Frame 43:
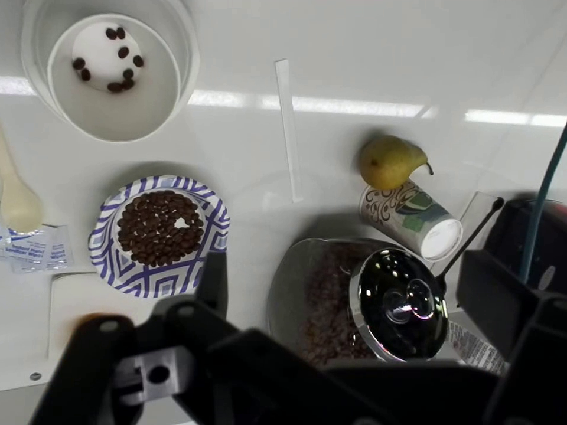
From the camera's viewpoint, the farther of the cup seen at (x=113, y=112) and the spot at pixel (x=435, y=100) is the spot at pixel (x=435, y=100).
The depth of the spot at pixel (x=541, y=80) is 0.62 m.
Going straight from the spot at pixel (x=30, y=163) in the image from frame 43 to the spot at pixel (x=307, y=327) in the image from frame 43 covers 0.35 m.
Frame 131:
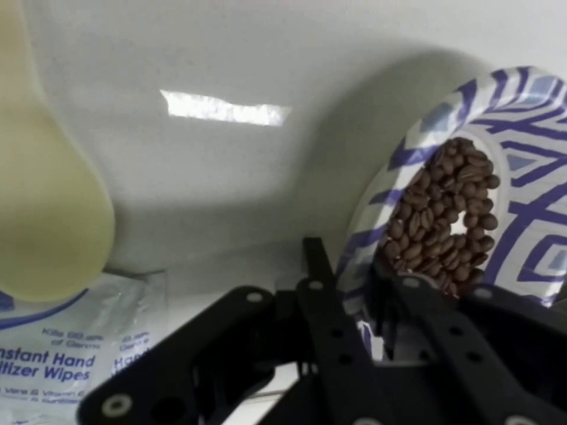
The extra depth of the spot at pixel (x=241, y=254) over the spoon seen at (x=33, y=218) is 0.05 m.
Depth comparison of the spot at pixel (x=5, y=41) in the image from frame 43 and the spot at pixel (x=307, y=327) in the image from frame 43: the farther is the spot at pixel (x=307, y=327) in the image from frame 43.
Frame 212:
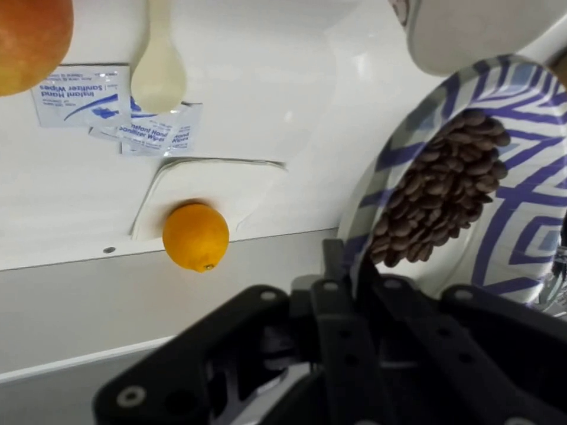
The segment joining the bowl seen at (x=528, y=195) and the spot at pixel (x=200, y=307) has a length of 0.35 m.
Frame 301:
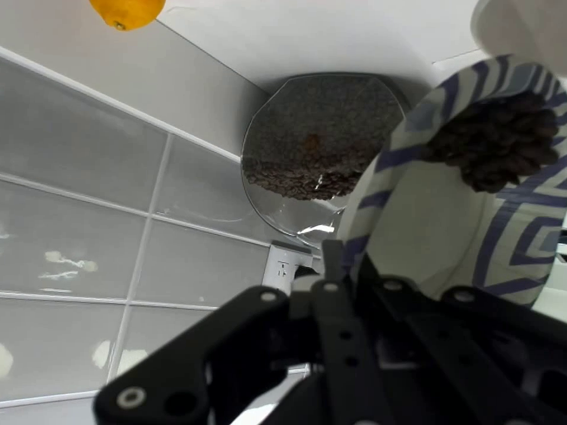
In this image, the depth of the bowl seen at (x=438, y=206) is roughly 0.18 m.
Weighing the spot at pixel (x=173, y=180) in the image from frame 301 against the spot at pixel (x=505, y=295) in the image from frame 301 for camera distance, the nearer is the spot at pixel (x=505, y=295) in the image from frame 301.
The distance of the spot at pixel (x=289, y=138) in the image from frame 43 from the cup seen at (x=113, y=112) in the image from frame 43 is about 0.21 m.
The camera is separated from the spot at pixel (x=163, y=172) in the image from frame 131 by 0.13 m.
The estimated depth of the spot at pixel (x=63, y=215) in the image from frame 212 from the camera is 0.36 m.
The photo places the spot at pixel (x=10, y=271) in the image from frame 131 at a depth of 0.11 m.
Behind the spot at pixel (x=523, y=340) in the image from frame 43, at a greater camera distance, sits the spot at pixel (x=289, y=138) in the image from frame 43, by 0.40 m.
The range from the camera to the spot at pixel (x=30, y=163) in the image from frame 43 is 0.40 m.
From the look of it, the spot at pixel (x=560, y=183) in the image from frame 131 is 0.18 m from the camera.
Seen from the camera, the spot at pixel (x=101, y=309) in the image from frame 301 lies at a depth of 0.46 m.
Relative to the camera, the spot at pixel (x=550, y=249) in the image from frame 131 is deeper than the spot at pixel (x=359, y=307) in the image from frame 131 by 0.04 m.
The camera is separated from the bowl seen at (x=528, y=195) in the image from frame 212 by 0.19 m.
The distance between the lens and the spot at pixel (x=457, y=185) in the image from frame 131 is 0.18 m.
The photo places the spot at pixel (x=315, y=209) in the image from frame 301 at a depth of 0.52 m.
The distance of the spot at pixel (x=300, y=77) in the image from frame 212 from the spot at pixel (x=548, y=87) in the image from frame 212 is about 0.21 m.
